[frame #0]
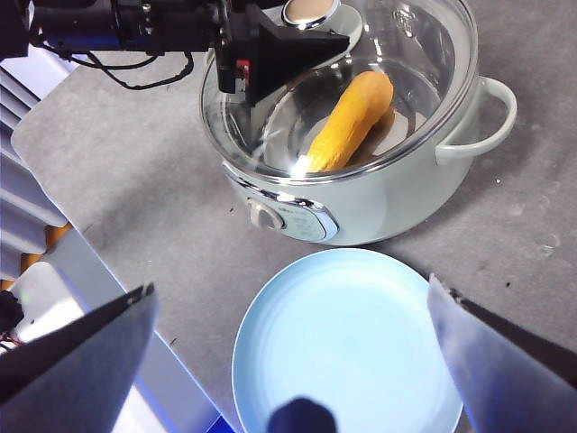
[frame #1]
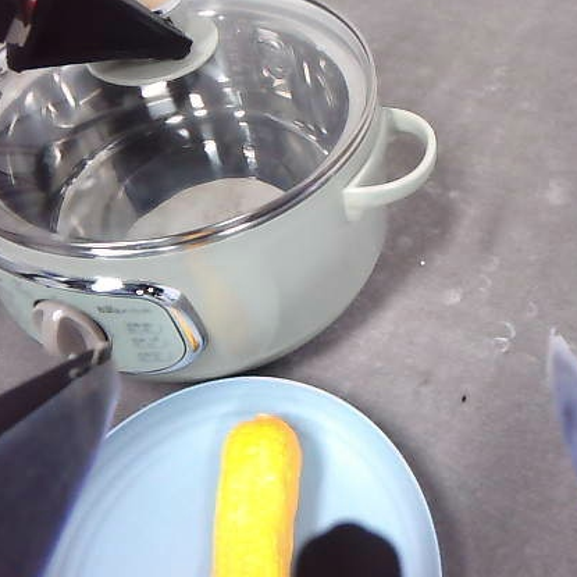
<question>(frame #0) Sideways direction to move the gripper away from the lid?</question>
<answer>left</answer>
